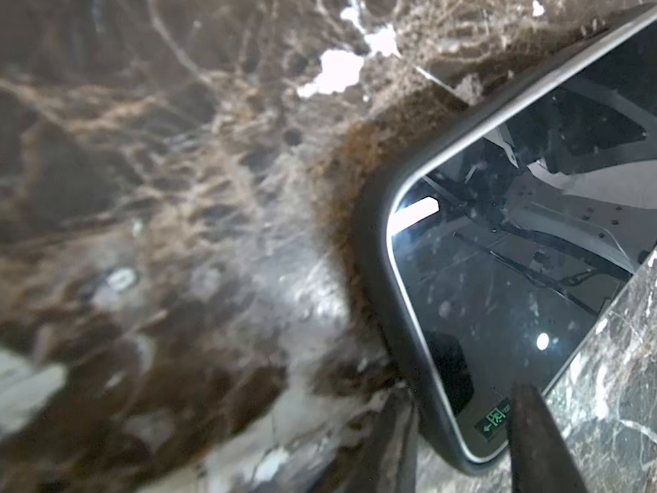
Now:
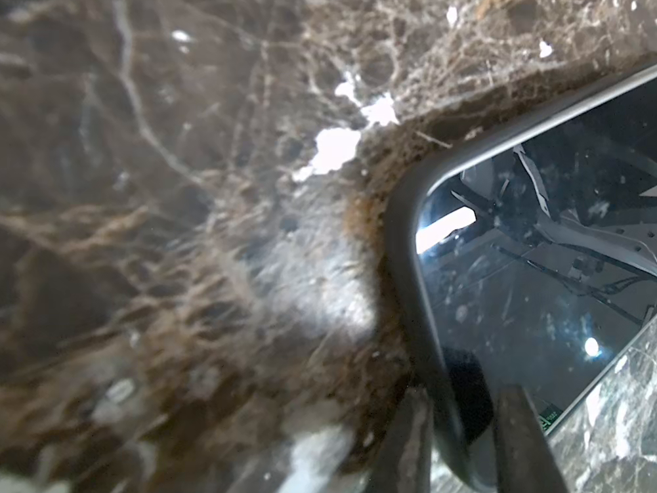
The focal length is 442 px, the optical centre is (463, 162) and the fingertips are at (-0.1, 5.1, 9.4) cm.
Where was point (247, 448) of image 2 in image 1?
[243, 356]
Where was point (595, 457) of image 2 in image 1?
[576, 415]
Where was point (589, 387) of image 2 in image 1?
[573, 350]
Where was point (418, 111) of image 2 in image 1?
[418, 48]
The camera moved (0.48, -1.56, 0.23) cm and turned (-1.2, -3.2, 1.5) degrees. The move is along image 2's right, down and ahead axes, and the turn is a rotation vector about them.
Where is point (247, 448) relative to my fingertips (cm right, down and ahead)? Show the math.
Match in image 1: (243, 356)
Lens distortion: small
With the camera's turn undone = (243, 356) rotated by (1.2, 3.2, -1.5) degrees = (280, 346)
Shift in y = 346 - 448 = -102 px
Pixels from centre = 346 - 162 = 184 px
Depth = (focal length · move down - pixels from centre · move ahead) / shift = (442 · (-1.56) - 184 · 0.23) / (-102) = (-689.52 - 42.32) / (-102) = -731.84 / (-102) = 7.2 cm
Right of the camera ≈ -3.5 cm
Down from the camera ≈ 4.3 cm
From the fingertips = (right, down, depth) - fingertips = (-3.5, 4.3, 7.2) - (-0.1, 5.1, 9.4) = (-3.4, -0.8, -2.2) cm
Between the fingers? maybe
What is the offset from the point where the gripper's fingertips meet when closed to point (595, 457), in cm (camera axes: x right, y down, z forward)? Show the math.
Match in image 1: (576, 415)
Lens distortion: small
With the camera's turn undone = (576, 415) rotated by (1.2, 3.2, -1.5) degrees = (608, 403)
Shift in y = 403 - 457 = -54 px
Pixels from centre = 403 - 162 = 241 px
Depth = (focal length · move down - pixels from centre · move ahead) / shift = (442 · (-1.56) - 241 · 0.23) / (-54) = (-689.52 - 55.43) / (-54) = -744.95 / (-54) = 13.8 cm
Right of the camera ≈ 4.1 cm
Down from the camera ≈ 8.6 cm
From the fingertips = (right, down, depth) - fingertips = (4.1, 8.6, 13.8) - (-0.1, 5.1, 9.4) = (4.2, 3.5, 4.4) cm
Between the fingers? no
